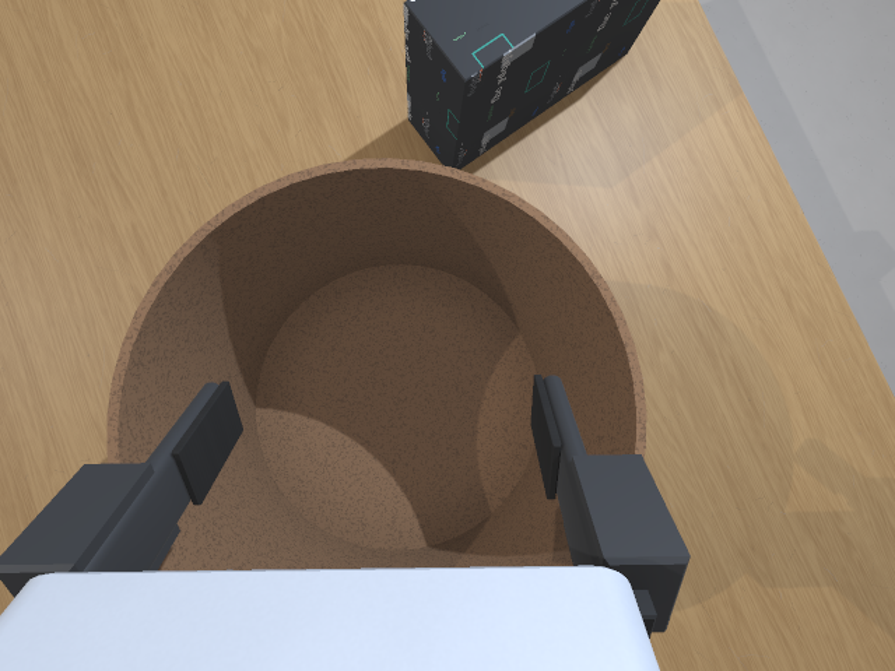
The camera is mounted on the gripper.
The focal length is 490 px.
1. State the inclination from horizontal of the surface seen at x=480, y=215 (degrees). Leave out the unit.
90
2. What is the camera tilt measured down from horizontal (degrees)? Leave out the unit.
83
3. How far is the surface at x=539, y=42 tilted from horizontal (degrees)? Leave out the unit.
90
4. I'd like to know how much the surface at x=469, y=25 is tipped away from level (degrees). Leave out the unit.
0
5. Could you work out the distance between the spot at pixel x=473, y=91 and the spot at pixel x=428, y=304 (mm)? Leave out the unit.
154
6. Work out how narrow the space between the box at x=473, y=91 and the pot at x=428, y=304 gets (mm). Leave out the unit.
74
